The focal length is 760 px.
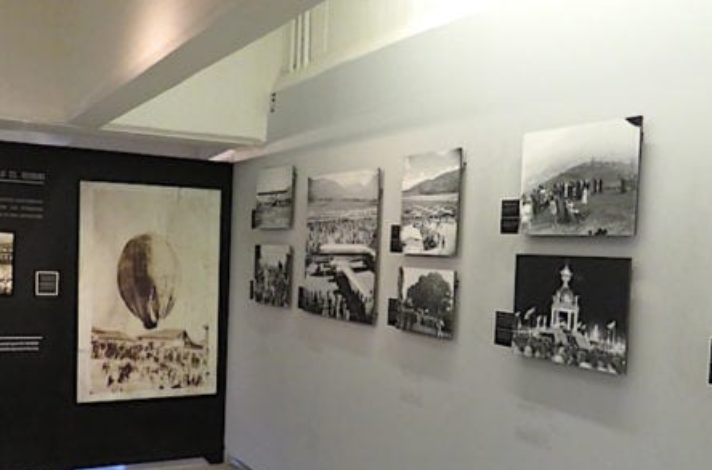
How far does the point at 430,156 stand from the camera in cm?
379

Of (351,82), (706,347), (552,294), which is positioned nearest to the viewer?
(706,347)

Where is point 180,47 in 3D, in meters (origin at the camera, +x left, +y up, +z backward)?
(0.66, 0.70, -2.94)

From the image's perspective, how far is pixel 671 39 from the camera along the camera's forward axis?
268 cm

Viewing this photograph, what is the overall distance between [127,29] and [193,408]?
3.45 metres

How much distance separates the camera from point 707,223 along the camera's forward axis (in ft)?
8.24

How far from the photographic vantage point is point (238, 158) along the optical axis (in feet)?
19.6

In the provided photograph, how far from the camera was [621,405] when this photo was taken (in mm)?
2771

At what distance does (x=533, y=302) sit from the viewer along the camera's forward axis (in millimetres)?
3120

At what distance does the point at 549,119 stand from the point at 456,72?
68cm

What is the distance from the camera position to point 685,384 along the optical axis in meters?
2.55

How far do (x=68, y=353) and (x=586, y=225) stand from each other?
13.9ft

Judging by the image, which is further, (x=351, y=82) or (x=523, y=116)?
(x=351, y=82)

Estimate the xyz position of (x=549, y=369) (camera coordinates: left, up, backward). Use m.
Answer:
(-0.79, -0.55, -3.09)

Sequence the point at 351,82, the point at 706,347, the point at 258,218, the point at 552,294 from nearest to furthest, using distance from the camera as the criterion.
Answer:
the point at 706,347
the point at 552,294
the point at 351,82
the point at 258,218

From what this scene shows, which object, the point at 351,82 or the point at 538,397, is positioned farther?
the point at 351,82

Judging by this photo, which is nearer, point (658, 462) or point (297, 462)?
point (658, 462)

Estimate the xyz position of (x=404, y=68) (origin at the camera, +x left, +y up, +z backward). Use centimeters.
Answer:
(-26, 86, -404)

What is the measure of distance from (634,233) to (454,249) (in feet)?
3.35

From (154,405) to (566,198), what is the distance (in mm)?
4151

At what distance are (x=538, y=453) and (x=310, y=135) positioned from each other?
105 inches

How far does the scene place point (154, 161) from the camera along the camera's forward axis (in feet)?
19.6

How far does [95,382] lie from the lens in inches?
228
